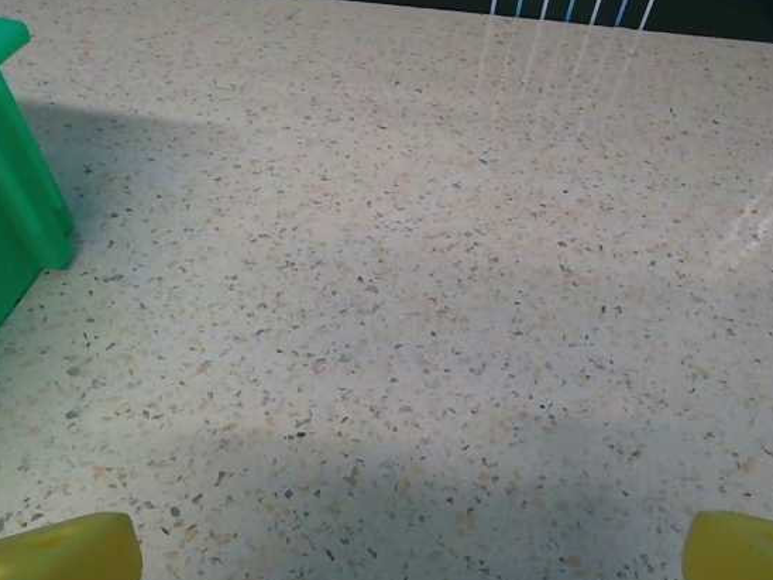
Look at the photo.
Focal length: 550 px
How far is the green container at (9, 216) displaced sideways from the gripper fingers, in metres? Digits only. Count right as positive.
-0.138

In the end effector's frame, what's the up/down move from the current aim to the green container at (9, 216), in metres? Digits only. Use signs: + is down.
-0.025

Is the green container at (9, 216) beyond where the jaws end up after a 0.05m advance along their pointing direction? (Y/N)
Y

